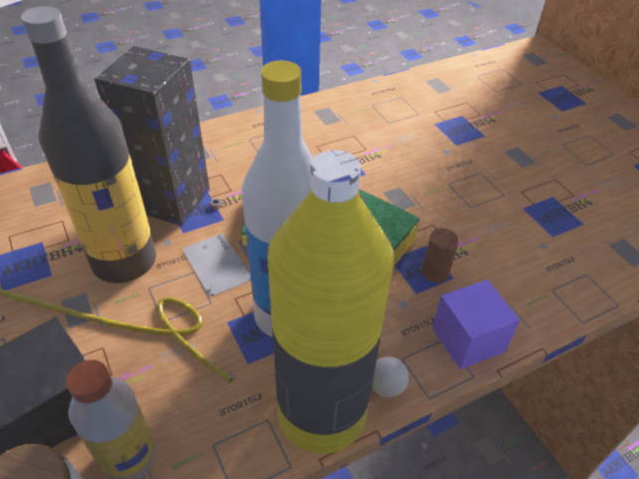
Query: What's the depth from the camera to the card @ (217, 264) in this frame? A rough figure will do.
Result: 28 inches
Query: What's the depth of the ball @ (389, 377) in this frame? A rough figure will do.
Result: 22 inches
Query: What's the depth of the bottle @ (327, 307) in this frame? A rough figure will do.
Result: 15 inches
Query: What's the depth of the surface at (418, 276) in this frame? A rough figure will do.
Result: 28 inches
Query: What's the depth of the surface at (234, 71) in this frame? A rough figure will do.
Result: 110 inches
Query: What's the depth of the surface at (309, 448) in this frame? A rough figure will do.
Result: 21 inches
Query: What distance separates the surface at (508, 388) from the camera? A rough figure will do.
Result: 64 inches
